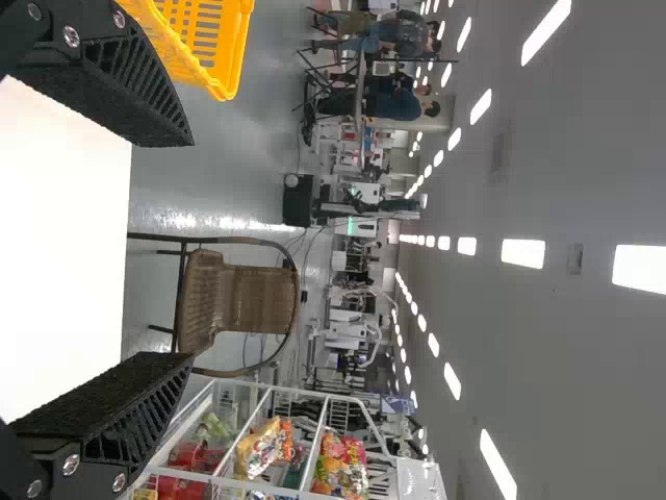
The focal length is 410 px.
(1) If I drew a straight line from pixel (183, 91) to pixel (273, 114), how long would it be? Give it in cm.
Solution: 174.0
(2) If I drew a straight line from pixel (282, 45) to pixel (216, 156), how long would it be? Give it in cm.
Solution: 193.3
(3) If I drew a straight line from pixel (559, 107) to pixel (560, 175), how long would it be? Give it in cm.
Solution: 69.4
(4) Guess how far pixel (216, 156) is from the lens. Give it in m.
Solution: 2.679
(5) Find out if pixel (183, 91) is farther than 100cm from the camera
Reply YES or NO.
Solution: YES
